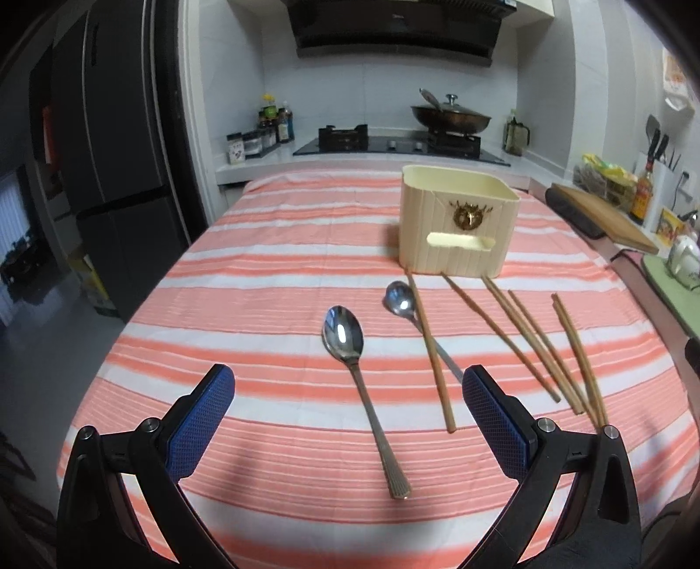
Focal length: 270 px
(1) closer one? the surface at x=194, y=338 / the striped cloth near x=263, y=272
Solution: surface at x=194, y=338
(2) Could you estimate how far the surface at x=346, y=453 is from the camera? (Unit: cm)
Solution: 18.7
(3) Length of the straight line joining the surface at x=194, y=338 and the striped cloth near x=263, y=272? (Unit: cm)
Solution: 14.3
